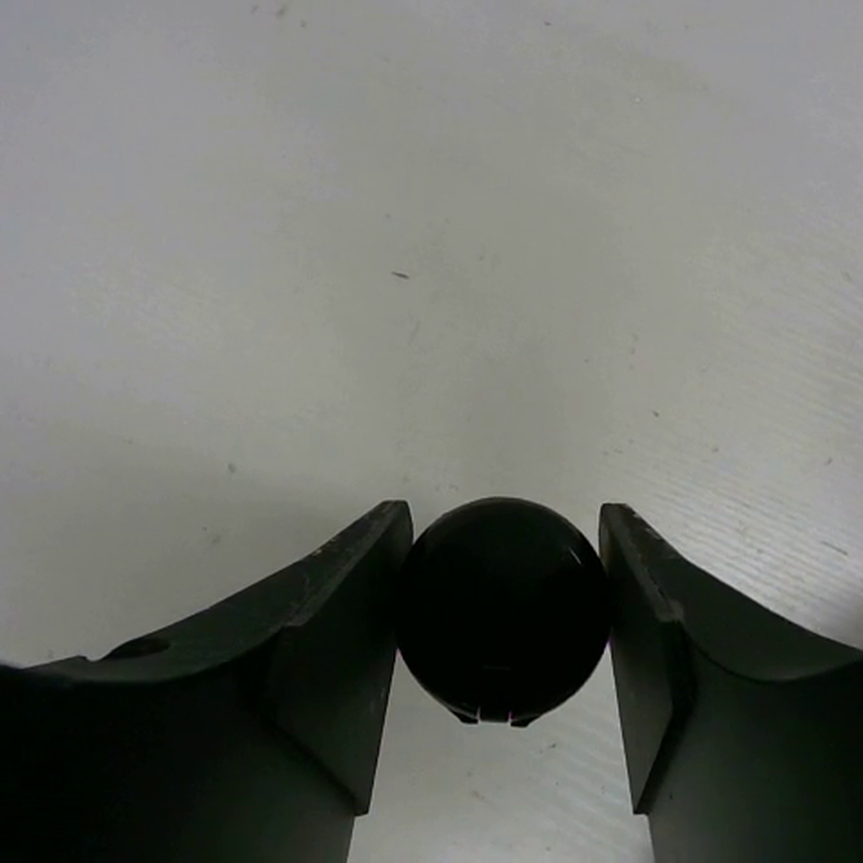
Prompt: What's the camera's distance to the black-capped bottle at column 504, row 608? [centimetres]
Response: 12.8 cm

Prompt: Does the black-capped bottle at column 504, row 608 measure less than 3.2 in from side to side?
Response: yes

